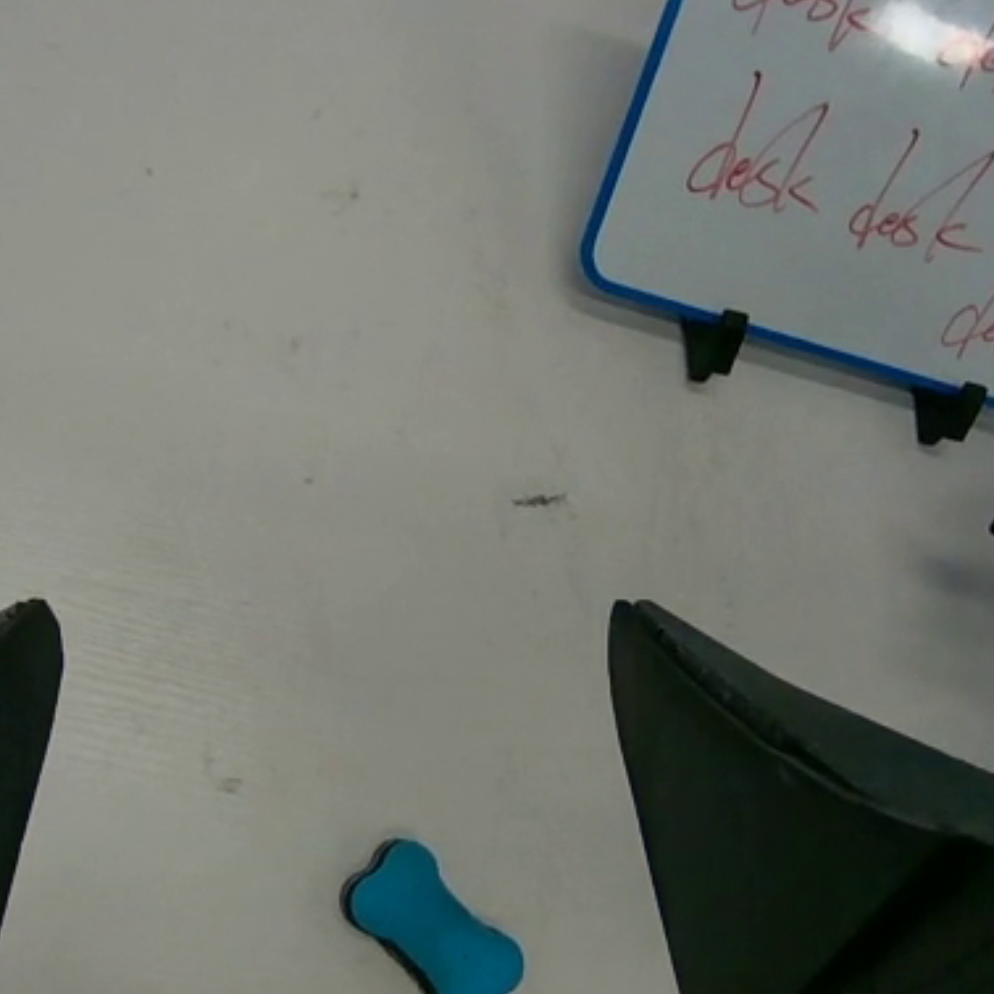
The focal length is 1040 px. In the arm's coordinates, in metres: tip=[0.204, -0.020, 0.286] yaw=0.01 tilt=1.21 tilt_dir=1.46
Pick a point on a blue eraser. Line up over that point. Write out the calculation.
Blue eraser: at (466, 966)
Spot straight below the gripper: (153, 753)
Gap right in the image ~ 0.120 m
Gap up in the image ~ -0.077 m
Image right, in the arm's axes = (cos(yaw), sin(yaw)) = (cos(0.01), sin(0.01)) = (1.000, 0.010)
Image up, in the arm's axes = (-sin(yaw), cos(yaw)) = (-0.010, 1.000)
Move = gap right * image right + gap up * image up = 0.120 * (1.000, 0.010) + (-0.077) * (-0.010, 1.000) = (0.121, -0.076) m
New position = tip + move = (0.204, -0.020) + (0.121, -0.076) = (0.325, -0.096) m
Length of the move = sqrt(0.121**2 + (-0.076)**2) = 0.143 m
Lined up already (within 0.02 m)? 0.143 >= 0.02, so no
